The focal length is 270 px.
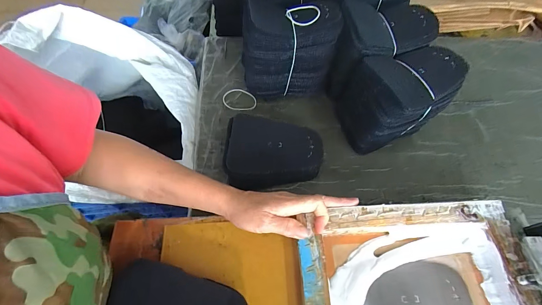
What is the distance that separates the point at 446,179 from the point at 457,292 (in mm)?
197

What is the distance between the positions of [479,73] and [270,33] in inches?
18.68

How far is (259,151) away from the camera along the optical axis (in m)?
0.410

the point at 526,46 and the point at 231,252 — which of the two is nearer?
the point at 231,252

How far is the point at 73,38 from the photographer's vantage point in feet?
1.765

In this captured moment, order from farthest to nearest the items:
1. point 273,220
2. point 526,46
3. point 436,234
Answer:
point 526,46, point 436,234, point 273,220

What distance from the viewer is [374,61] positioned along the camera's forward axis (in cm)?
39.6

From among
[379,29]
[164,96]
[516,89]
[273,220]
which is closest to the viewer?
[273,220]

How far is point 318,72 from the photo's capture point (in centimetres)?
46.2

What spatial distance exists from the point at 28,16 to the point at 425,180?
2.474ft

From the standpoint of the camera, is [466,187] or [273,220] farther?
[466,187]

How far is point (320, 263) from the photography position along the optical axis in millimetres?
320

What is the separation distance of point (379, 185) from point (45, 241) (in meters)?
0.428

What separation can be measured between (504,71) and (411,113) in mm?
411

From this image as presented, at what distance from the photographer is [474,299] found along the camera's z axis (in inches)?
12.98

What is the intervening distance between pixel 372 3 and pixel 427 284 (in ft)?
1.441

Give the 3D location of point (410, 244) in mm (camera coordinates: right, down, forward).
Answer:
(182, 120, 355)

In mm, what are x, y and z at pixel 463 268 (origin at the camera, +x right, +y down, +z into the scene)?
(242, 147, 344)

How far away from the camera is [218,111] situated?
0.505m

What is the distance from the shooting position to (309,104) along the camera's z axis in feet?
1.714

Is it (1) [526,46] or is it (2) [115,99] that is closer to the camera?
(1) [526,46]

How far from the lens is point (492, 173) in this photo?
47.5 cm

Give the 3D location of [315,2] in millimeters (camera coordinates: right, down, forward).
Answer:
(72, -242, 440)
